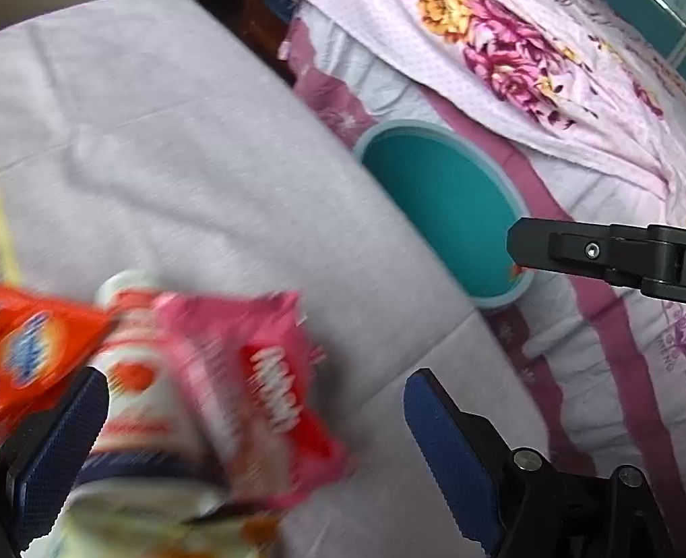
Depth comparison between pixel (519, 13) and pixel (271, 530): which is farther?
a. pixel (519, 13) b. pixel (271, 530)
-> a. pixel (519, 13)
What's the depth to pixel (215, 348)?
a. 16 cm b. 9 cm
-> a. 16 cm
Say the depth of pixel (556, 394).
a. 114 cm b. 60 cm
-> b. 60 cm
